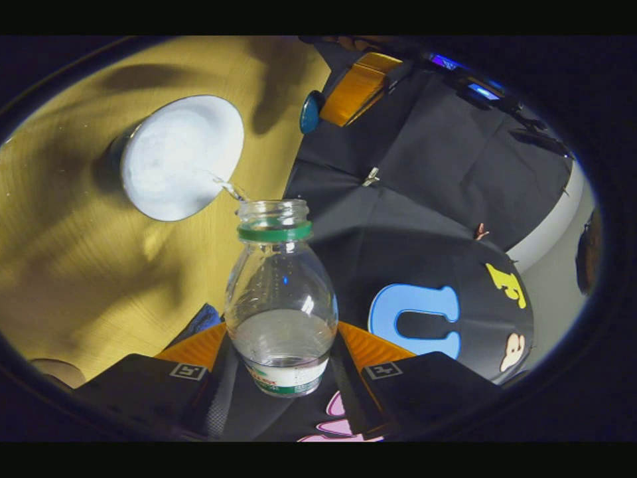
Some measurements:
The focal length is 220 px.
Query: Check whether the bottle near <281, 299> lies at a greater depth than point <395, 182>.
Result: No
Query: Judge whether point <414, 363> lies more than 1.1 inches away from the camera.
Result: Yes
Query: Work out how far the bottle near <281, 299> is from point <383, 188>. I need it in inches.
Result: 24.3
